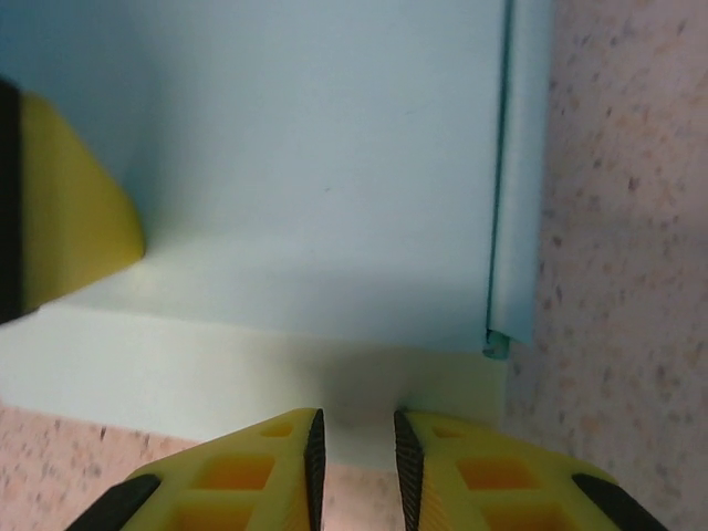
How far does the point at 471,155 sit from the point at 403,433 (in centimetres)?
6.0

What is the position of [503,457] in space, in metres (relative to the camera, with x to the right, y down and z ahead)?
(0.024, 0.030, 0.069)

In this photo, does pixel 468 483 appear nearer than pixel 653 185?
Yes

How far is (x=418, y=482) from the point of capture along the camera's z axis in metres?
0.072

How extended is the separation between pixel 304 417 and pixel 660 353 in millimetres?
83

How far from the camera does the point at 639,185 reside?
0.108 m

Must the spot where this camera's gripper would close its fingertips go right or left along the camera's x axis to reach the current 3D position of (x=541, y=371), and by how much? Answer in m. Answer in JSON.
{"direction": "right", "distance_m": 0.045}

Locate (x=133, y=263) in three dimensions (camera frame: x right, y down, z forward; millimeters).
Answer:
(-52, -1, 101)

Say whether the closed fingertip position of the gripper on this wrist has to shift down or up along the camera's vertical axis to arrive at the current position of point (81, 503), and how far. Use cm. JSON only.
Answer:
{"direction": "down", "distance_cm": 4.1}

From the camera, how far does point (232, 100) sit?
0.108 metres

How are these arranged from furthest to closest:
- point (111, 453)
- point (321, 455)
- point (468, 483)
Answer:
point (111, 453)
point (321, 455)
point (468, 483)

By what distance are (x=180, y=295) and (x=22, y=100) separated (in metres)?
0.055

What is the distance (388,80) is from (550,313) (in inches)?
2.71

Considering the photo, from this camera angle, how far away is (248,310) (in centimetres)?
10.6

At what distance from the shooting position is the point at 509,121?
95 mm

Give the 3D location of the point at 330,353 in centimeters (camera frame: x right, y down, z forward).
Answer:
(-0.6, 2.0, 10.3)

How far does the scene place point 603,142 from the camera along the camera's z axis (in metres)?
0.112

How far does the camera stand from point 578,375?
10.4 centimetres

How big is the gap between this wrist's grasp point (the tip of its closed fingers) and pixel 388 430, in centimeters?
1.4

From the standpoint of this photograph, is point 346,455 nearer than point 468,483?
No

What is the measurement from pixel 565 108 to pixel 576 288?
4.9cm

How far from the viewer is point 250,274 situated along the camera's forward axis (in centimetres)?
10.6

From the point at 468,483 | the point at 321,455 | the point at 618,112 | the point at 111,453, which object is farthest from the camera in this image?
the point at 111,453

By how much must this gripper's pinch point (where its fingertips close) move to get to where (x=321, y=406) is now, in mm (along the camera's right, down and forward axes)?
(-10, -1, 13)

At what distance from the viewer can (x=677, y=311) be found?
0.100m

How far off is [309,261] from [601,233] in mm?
73

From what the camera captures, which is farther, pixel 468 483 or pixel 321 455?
pixel 321 455
